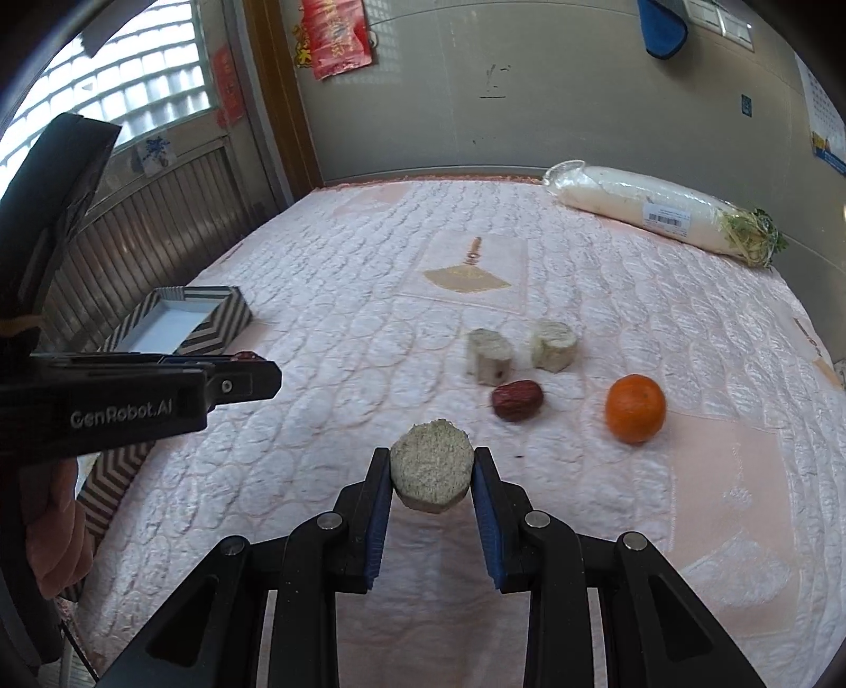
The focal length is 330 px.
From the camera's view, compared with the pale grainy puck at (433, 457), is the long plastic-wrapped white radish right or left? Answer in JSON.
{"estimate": "right"}
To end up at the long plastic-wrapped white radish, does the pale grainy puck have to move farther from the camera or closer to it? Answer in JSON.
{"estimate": "farther"}
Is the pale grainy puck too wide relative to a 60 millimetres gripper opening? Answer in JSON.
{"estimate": false}
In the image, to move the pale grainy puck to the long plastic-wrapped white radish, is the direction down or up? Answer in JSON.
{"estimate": "up"}
